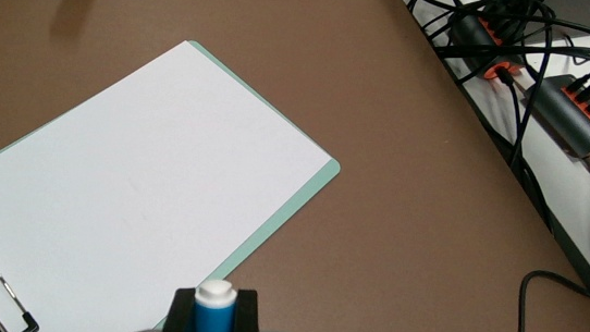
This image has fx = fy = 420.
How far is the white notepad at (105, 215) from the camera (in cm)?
37.2
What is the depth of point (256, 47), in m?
0.478
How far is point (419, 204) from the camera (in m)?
0.394
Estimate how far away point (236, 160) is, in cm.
39.7
